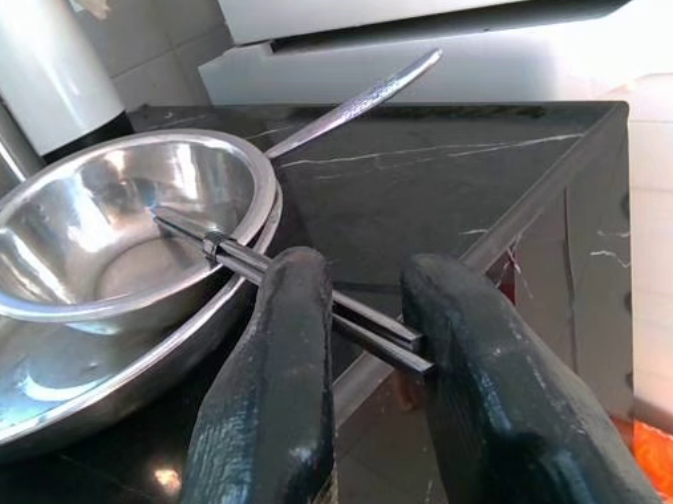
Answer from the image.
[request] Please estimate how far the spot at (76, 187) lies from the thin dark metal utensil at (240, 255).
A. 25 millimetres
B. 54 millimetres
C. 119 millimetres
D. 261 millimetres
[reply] C.
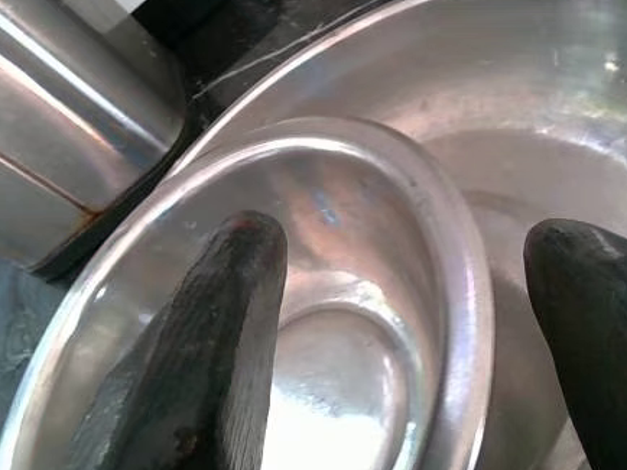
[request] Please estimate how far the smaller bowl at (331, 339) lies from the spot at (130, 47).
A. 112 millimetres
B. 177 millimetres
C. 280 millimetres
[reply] B.
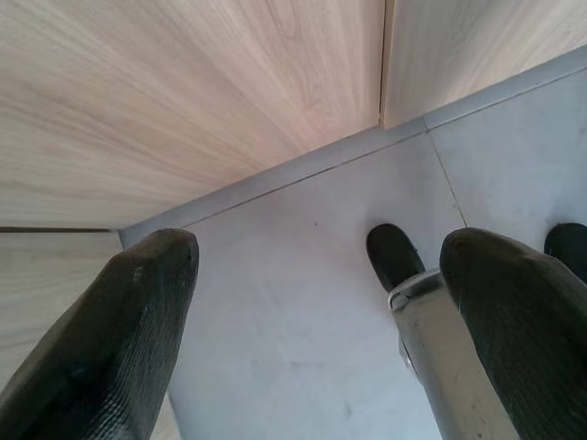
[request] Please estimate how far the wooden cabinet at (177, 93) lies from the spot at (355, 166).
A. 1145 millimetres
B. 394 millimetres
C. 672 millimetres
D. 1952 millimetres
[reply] B.
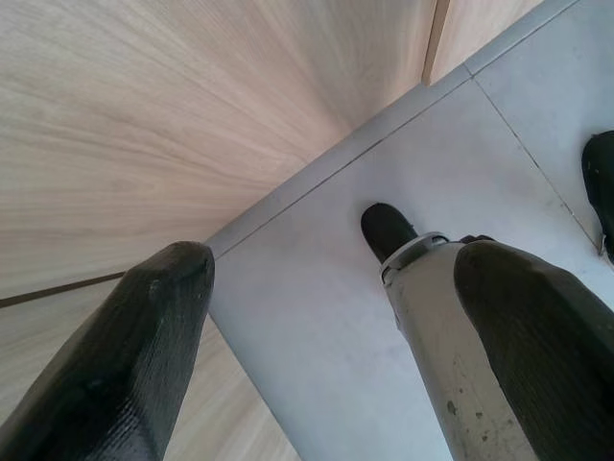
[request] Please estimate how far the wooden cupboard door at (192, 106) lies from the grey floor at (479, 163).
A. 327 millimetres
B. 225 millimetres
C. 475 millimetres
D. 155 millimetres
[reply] C.
